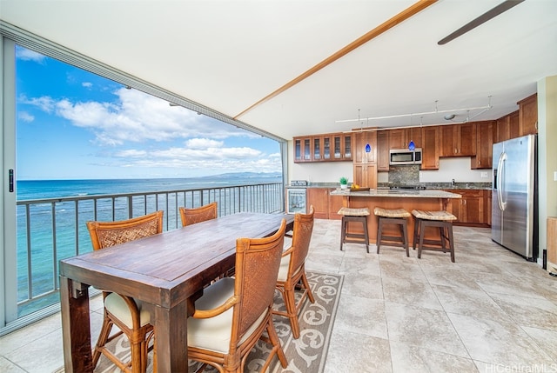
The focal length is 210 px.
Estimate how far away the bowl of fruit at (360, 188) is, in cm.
396.7
